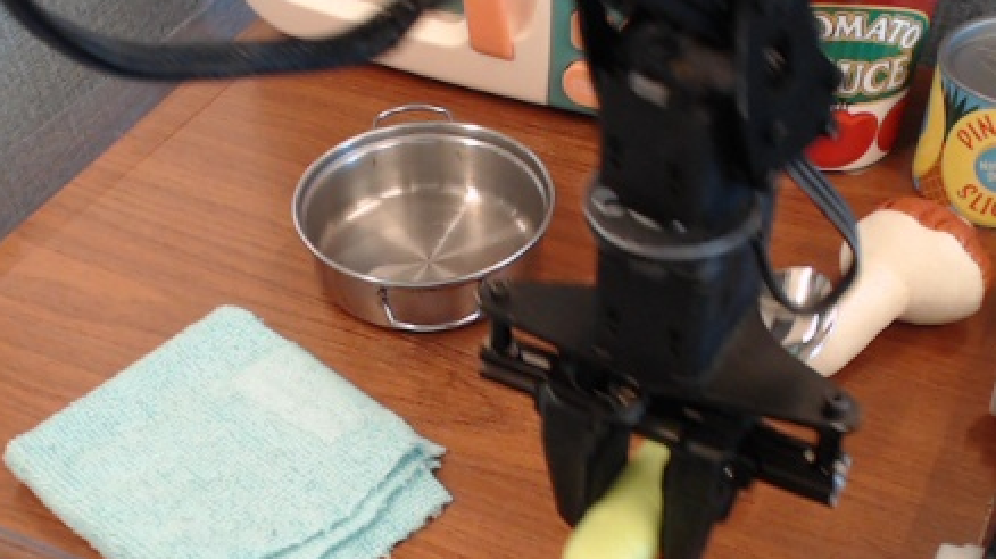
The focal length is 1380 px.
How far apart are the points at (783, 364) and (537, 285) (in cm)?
6.8
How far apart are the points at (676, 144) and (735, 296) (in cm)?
6.1
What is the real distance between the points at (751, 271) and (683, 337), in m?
0.034
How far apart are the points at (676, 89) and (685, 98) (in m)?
0.004
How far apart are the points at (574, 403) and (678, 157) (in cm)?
8.5
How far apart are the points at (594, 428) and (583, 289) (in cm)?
3.7
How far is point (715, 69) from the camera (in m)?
0.289
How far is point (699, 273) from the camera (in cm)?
31.0
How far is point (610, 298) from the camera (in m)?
0.327
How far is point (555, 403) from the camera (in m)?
0.356
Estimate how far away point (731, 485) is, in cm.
34.7
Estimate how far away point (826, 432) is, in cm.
33.2
